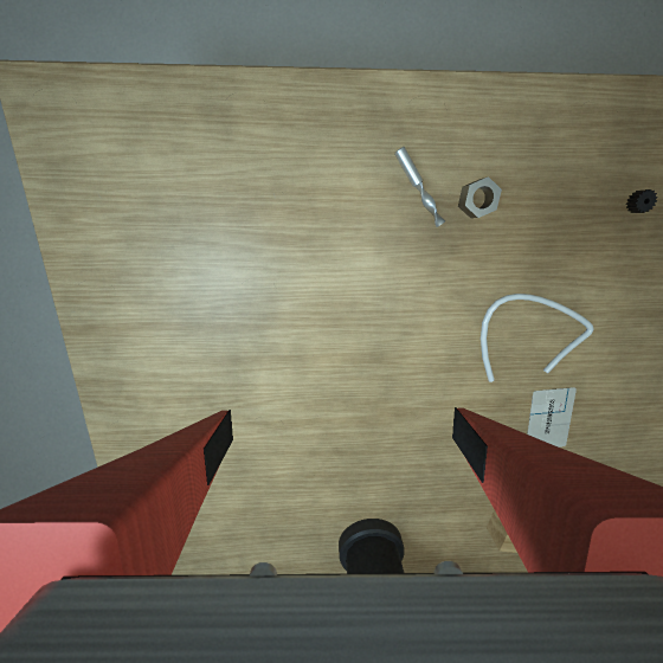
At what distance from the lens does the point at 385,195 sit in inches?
12.85

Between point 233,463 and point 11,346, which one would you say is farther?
point 11,346

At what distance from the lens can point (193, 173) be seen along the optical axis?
31.2cm

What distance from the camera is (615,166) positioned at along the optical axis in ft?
1.079

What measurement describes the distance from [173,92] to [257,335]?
0.235 metres

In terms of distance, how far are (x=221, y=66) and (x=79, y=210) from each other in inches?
7.39

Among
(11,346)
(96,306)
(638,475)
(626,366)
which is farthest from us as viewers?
(11,346)

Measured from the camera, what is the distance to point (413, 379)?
390mm

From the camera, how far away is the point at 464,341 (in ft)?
1.243

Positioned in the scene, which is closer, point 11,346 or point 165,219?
point 165,219

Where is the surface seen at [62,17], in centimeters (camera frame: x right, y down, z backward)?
(-60.8, -71.0, -74.4)

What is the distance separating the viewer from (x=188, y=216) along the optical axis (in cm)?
32.3

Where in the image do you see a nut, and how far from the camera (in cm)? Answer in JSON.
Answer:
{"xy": [489, 200], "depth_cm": 32.3}

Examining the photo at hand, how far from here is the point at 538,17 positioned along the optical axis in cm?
78.9

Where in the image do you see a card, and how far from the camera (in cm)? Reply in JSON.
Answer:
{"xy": [552, 414], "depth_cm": 41.5}

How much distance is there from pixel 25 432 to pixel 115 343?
1070mm

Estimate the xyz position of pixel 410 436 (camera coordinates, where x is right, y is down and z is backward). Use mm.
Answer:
(99, 132, -415)

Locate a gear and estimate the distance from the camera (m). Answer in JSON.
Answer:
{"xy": [642, 201], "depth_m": 0.330}

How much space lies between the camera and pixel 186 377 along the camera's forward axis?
0.375m

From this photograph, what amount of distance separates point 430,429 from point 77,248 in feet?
1.433
